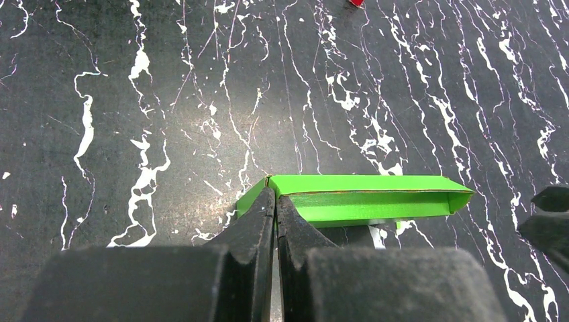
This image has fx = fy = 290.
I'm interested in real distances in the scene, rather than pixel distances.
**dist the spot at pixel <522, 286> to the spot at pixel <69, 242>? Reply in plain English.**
Straight-line distance, the spot at pixel <522, 286> to the spot at pixel <69, 242>: 403 millimetres.

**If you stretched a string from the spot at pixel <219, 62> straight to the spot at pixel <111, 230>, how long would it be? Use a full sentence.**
Between the spot at pixel <219, 62> and the spot at pixel <111, 230>, the distance is 162 millimetres.

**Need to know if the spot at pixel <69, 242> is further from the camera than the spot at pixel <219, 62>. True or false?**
false

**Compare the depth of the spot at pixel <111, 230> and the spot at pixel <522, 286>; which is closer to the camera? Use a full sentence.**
Between the spot at pixel <111, 230> and the spot at pixel <522, 286>, the one more in the foreground is the spot at pixel <111, 230>.

